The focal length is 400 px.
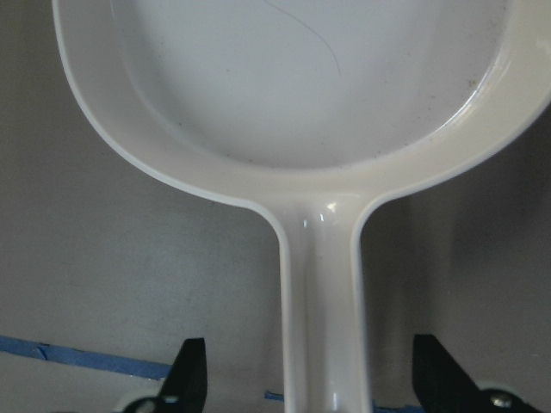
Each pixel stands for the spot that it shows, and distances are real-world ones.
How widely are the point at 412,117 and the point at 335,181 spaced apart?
52 millimetres

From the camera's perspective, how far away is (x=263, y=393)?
222 millimetres

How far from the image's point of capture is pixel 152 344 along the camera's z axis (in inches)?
8.91

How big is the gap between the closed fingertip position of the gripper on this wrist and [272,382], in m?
0.074

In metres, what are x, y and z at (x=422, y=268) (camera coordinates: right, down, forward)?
(0.075, 0.032, 0.208)

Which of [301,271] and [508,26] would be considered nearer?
[301,271]

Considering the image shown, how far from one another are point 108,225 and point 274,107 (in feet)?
0.371

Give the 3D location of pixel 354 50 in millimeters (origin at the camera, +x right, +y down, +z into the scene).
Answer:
(39, -79, 202)

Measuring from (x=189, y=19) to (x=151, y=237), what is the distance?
118mm

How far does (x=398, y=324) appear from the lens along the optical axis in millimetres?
211

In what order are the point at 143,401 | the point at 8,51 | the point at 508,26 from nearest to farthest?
the point at 143,401, the point at 508,26, the point at 8,51

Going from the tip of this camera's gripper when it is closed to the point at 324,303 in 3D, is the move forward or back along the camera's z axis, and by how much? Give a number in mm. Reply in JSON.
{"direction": "back", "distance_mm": 20}

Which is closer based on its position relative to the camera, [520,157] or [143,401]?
[143,401]

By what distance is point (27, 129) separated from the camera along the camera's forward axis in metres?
0.225

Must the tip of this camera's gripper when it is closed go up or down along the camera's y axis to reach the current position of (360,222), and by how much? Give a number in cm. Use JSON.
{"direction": "up", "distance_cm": 5.2}

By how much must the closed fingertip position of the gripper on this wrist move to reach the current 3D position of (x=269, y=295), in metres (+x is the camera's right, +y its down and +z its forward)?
(-0.016, -0.009, 0.057)

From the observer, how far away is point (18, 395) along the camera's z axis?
23.7 cm

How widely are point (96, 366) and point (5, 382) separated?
0.061 meters

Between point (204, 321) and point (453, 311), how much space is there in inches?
5.24

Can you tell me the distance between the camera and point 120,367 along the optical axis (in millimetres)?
229

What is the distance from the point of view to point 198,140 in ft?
0.704

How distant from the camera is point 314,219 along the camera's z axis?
147 mm

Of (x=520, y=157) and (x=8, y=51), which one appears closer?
(x=520, y=157)

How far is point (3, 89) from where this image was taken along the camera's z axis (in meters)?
0.225

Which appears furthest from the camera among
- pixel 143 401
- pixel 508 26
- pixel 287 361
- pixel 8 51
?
pixel 8 51

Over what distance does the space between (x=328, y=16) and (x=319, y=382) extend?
0.557 feet

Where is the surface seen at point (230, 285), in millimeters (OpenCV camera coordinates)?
(-26, 43, 219)
